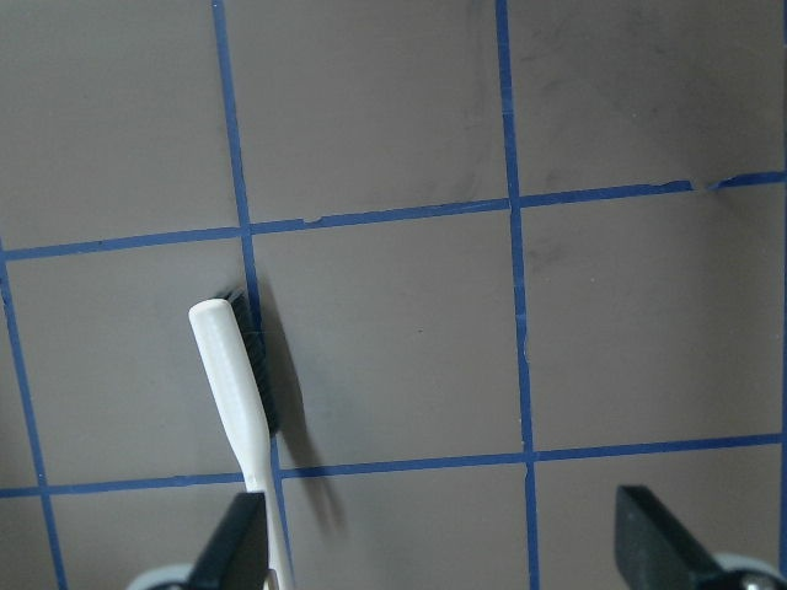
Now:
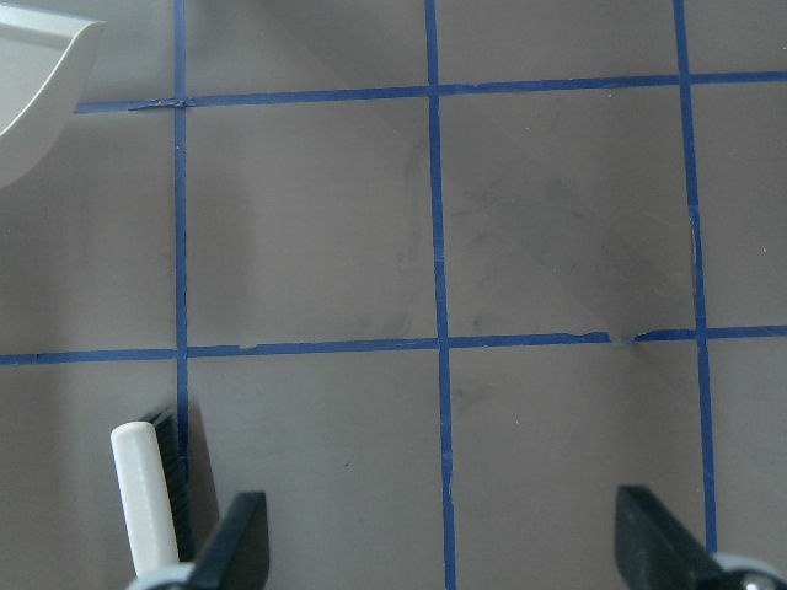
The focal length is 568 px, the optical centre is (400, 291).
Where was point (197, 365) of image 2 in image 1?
[262, 242]
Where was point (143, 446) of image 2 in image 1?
[221, 323]
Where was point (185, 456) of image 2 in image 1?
[260, 332]
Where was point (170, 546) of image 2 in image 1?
[258, 415]
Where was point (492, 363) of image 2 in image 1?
[566, 220]
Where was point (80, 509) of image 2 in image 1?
[165, 387]
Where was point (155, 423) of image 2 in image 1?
[230, 300]
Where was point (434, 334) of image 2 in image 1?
[505, 194]
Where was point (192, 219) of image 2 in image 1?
[239, 86]
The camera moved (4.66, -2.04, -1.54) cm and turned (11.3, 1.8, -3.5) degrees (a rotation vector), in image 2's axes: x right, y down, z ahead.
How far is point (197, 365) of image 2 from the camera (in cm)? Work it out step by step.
Match in image 1: (262, 242)
Lens distortion: small
Without the rotation = (262, 242) rotated by (-11.3, -1.8, 3.5) degrees = (243, 345)
Disparity in x = 243 - 197 = 46 px
Pixels from centre = 243 - 400 = -157 px
Depth = (focal length · move right - pixels from centre · move ahead) / disparity = (568 · 4.66 - (-157) · (-1.54)) / 46 = (2646.88 - 241.78) / 46 = 2405.1 / 46 = 52.3 cm
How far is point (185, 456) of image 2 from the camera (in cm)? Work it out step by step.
Match in image 1: (260, 332)
Lens distortion: small
Without the rotation = (260, 332) rotated by (-11.3, -1.8, 3.5) degrees = (230, 439)
Disparity in x = 230 - 185 = 45 px
Pixels from centre = 230 - 400 = -170 px
Depth = (focal length · move right - pixels from centre · move ahead) / disparity = (568 · 4.66 - (-170) · (-1.54)) / 45 = (2646.88 - 261.8) / 45 = 2385.08 / 45 = 53.0 cm
